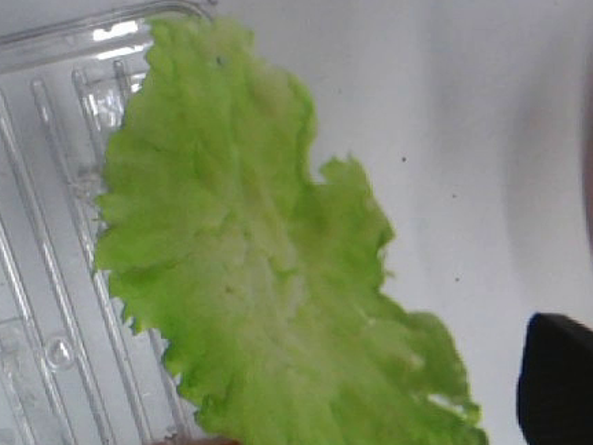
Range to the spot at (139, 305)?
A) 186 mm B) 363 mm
A
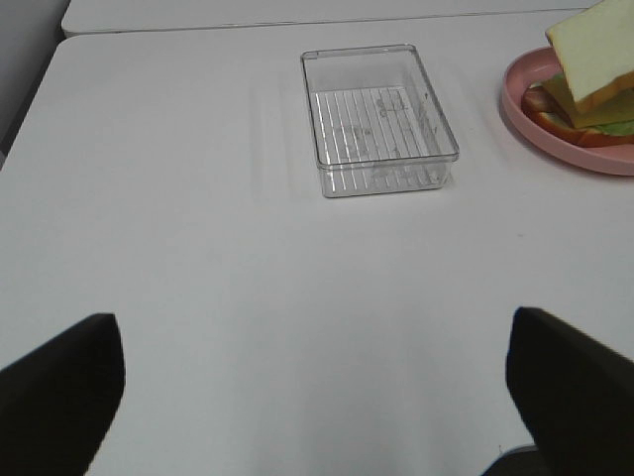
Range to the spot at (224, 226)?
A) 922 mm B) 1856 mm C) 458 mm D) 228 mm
C
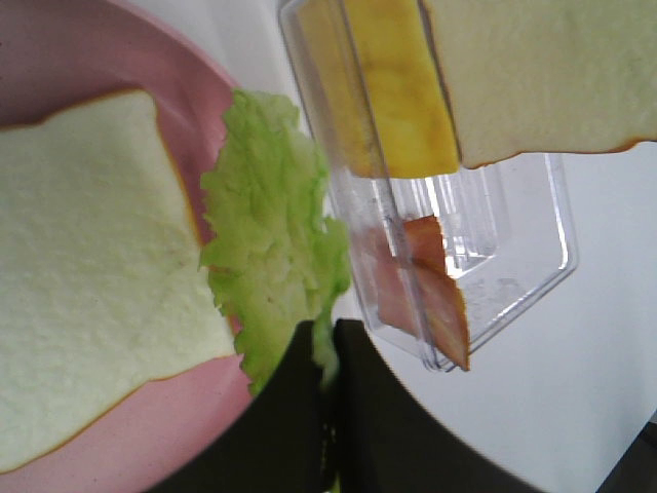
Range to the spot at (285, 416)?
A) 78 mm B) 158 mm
A
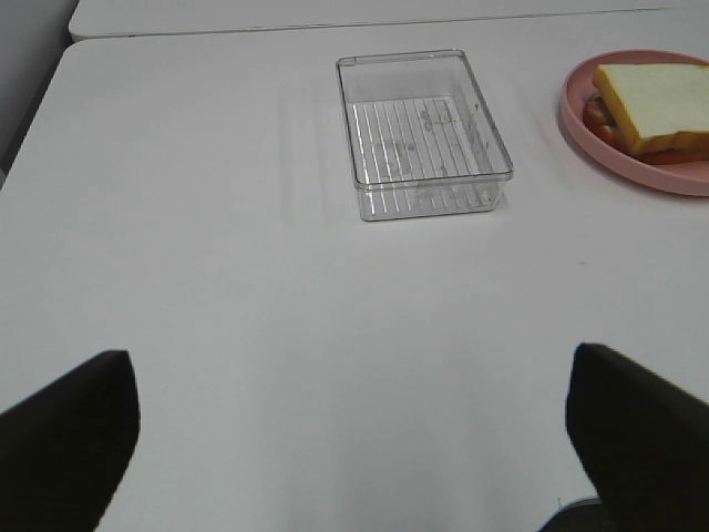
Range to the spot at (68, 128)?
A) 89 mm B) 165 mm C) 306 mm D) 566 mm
D
